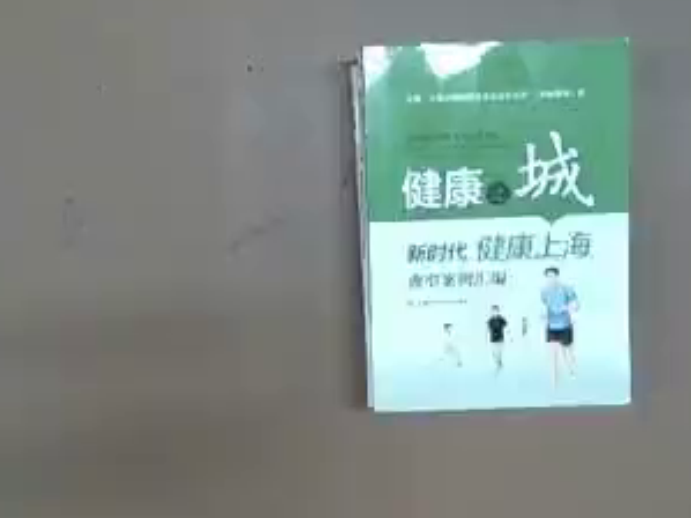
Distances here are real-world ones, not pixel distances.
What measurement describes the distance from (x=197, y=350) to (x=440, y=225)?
19.3 cm

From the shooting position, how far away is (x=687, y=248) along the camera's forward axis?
0.639 m

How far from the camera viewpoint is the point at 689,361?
2.122 feet

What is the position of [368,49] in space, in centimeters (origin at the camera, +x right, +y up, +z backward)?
(1.4, 13.4, -57.7)

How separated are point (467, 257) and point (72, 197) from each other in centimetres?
27.5

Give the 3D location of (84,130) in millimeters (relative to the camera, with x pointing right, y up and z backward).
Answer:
(-181, 89, -616)

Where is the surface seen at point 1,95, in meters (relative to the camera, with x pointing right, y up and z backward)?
(-0.237, 0.112, -0.612)

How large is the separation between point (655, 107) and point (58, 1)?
0.417m

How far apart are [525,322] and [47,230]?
335 millimetres

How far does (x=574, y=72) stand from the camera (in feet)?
1.906

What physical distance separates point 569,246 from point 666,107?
0.421ft

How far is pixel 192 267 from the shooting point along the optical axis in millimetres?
627

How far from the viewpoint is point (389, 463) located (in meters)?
0.644

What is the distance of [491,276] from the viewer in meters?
0.594

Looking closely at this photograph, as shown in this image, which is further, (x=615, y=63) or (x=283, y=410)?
(x=283, y=410)

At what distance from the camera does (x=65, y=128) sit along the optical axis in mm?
615

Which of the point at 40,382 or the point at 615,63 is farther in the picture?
the point at 40,382

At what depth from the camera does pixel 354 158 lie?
0.623 metres

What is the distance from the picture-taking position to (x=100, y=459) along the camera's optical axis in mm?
637

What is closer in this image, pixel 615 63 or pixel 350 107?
pixel 615 63

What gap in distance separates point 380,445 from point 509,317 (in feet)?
0.441
